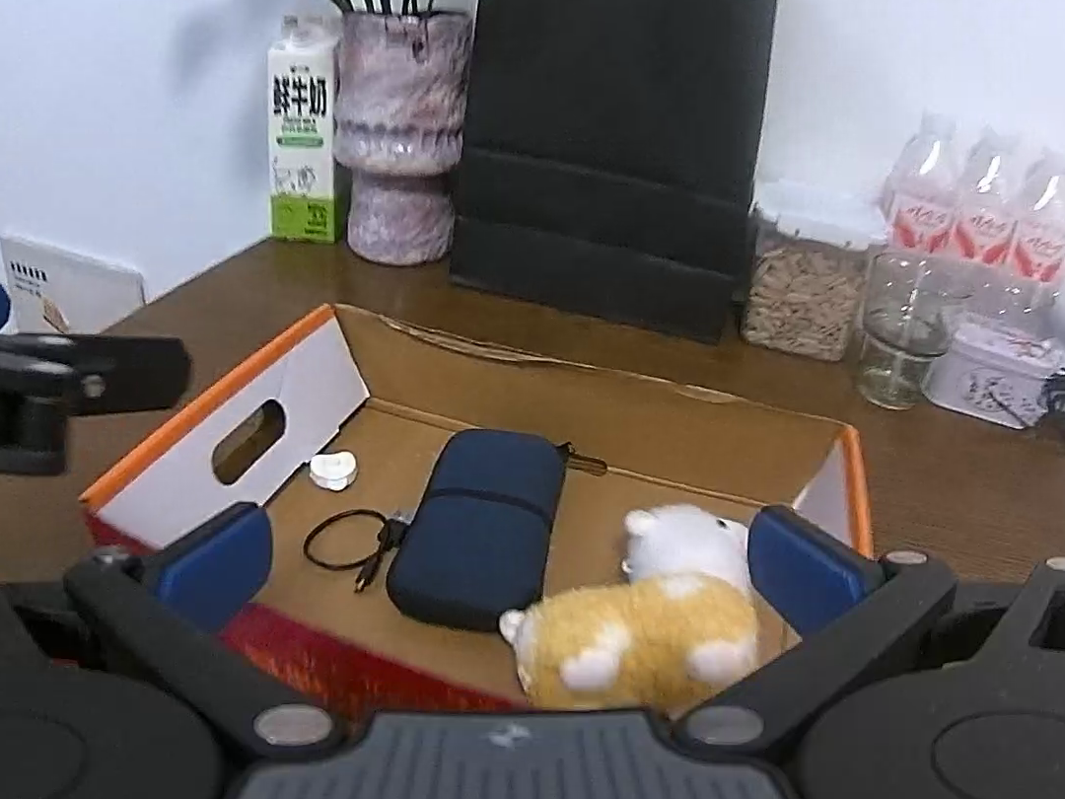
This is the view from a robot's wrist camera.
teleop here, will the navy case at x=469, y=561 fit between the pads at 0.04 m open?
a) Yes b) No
b
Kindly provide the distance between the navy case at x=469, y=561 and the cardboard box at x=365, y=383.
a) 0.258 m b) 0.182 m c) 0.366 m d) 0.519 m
b
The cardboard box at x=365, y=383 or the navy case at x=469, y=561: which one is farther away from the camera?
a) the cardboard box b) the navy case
a
